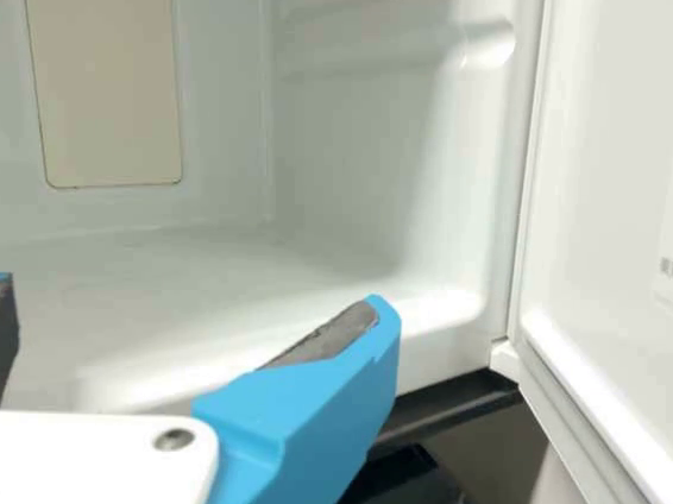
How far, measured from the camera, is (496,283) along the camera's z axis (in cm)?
28.8

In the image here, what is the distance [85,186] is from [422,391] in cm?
28.2

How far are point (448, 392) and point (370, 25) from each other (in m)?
0.227

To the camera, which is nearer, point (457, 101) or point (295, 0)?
point (457, 101)

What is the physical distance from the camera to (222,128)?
43.1 cm

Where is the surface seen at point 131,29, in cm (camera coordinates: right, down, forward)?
(-14.4, -15.7, 38.0)

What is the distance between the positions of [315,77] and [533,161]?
0.636 ft

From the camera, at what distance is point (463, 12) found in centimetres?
27.2

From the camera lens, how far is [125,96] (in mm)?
390

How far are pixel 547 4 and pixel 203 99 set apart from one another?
26.4 centimetres

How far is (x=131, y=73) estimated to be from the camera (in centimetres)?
38.8

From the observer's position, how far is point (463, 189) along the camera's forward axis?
290mm

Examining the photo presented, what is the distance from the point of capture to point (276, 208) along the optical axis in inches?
18.43

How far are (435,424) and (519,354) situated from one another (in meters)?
0.057

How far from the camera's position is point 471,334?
287mm

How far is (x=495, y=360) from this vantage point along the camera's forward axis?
0.293m

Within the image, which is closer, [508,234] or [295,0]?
[508,234]

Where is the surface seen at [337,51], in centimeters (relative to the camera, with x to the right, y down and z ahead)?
(0.0, -13.8, 37.0)

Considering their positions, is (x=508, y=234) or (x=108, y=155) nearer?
(x=508, y=234)

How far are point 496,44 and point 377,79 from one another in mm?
95

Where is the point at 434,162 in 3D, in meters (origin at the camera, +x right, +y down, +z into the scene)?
(0.056, -0.051, 0.305)
